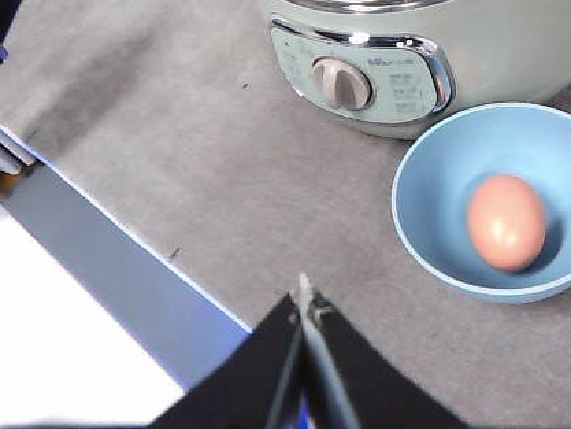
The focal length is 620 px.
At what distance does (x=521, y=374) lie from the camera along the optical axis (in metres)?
0.33

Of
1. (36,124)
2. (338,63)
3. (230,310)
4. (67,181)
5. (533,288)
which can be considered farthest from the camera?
(36,124)

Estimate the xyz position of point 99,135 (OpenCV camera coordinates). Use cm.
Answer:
(-16.2, -6.9, 54.1)

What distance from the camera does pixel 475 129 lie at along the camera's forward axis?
0.37 m

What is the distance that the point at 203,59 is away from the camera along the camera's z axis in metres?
0.55

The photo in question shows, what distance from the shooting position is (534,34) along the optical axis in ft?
1.10

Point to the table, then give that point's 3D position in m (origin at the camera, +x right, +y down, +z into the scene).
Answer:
(173,122), at (-0.094, -0.077, 0.520)

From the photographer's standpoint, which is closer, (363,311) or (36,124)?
(363,311)

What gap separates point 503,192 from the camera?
34.9 centimetres

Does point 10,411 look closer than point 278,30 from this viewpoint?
No

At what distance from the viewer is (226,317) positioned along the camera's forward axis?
42.6 centimetres

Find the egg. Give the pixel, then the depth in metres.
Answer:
(507, 219), 0.340 metres

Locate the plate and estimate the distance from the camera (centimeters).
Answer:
(432, 222), 36.9 centimeters

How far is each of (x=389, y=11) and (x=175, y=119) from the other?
0.25m

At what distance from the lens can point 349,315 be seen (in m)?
0.38

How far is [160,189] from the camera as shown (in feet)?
1.60

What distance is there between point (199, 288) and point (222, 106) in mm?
163

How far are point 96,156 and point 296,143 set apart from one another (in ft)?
0.59

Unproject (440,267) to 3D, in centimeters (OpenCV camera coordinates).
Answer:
(8.6, 3.0, 34.1)

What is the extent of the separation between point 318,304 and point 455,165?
0.28 m
